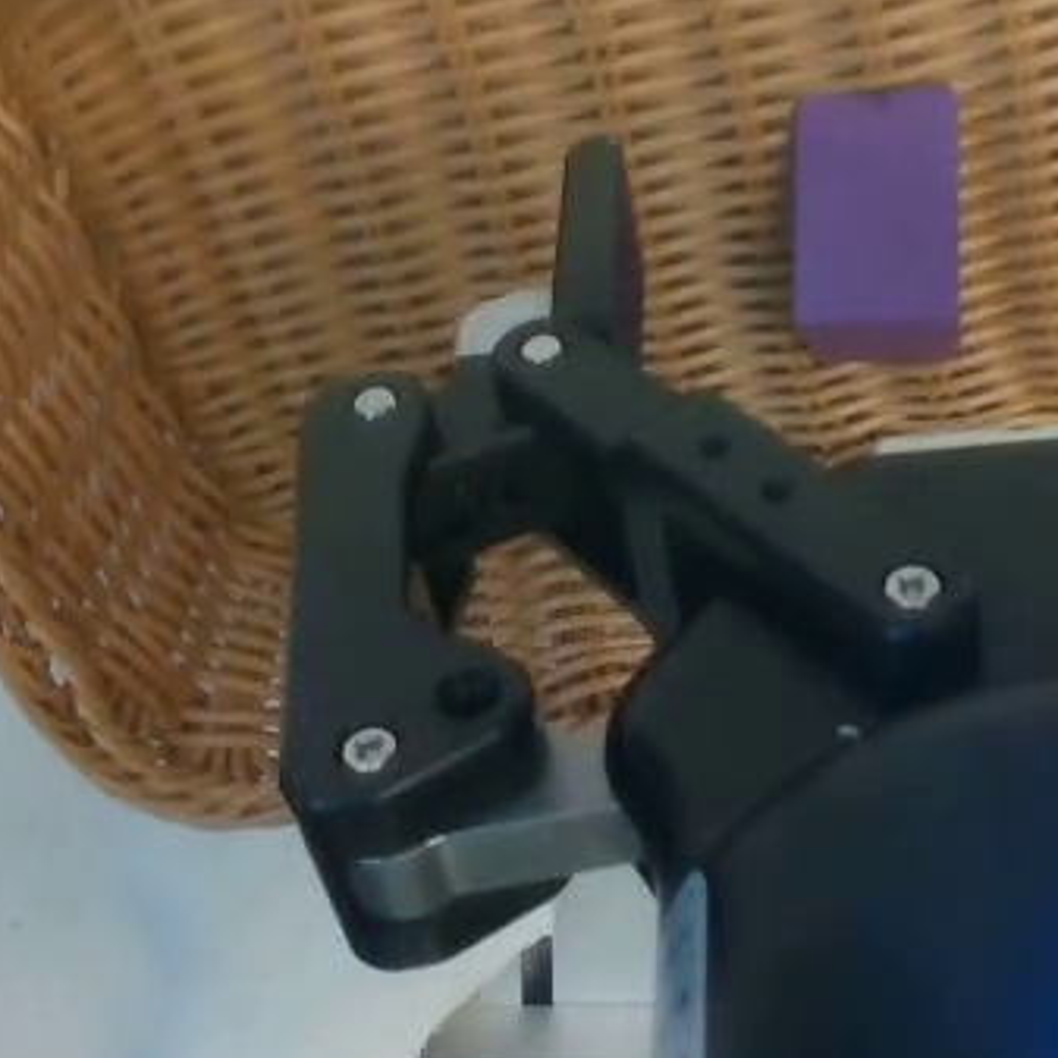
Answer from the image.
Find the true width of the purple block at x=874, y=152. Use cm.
Approx. 3.0 cm.

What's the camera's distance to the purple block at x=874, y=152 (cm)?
Approx. 34.5 cm.

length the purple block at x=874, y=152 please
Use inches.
Approx. 2.0 in.

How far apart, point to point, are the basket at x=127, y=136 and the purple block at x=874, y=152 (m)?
Approx. 0.138 m.

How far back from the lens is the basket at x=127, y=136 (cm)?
Approx. 35.5 cm.

